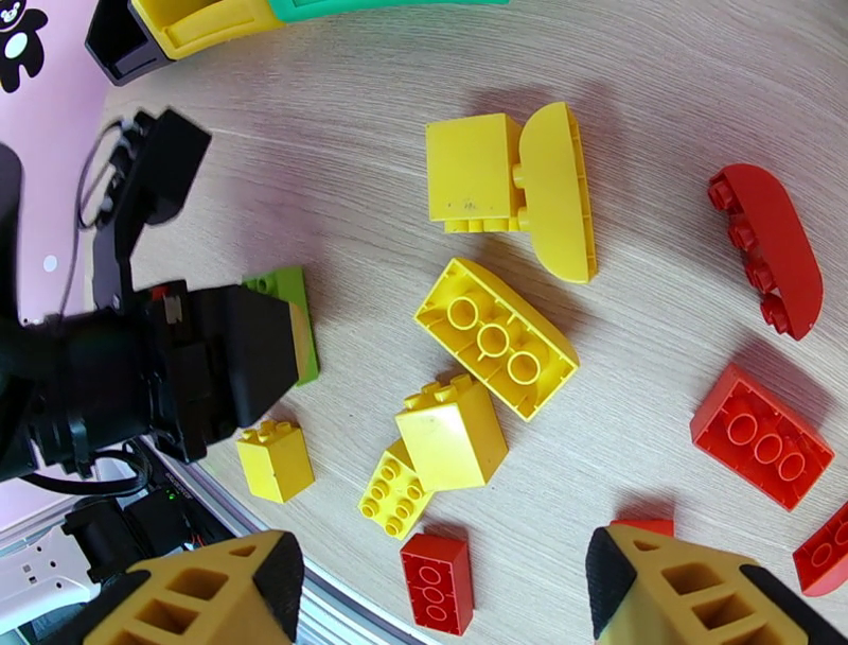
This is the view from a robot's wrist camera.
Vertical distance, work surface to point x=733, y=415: 21mm
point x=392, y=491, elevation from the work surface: 19mm
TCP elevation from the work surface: 112mm
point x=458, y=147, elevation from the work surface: 31mm
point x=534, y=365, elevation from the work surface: 16mm
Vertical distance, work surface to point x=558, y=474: 0mm
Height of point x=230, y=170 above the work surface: 0mm
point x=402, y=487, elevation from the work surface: 19mm
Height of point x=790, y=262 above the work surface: 31mm
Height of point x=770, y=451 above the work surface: 20mm
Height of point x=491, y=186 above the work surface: 31mm
